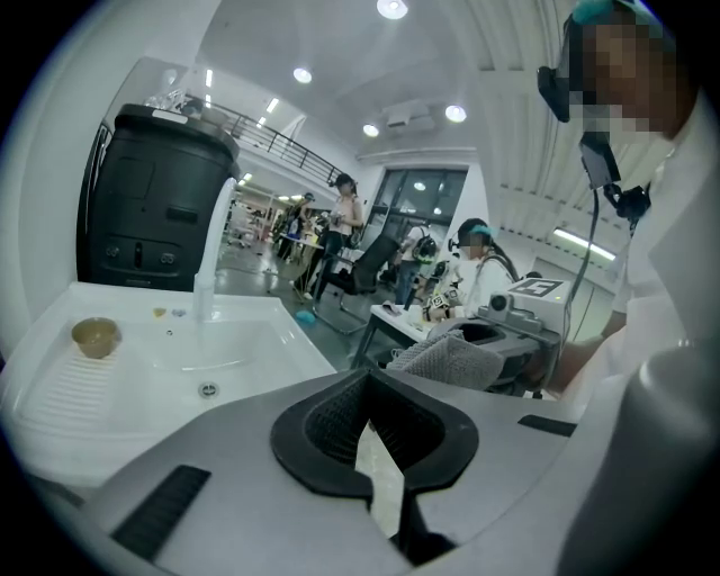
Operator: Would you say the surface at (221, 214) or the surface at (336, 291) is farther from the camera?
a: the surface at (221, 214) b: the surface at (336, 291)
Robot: b: the surface at (336, 291)
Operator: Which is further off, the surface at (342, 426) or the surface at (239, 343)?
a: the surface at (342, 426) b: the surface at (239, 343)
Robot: b: the surface at (239, 343)
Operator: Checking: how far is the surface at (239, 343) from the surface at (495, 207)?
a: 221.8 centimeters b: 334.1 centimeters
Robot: b: 334.1 centimeters
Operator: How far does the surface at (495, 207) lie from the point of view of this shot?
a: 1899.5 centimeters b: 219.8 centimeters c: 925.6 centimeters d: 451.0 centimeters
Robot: b: 219.8 centimeters
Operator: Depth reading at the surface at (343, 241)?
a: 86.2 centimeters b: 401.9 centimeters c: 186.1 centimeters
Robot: c: 186.1 centimeters
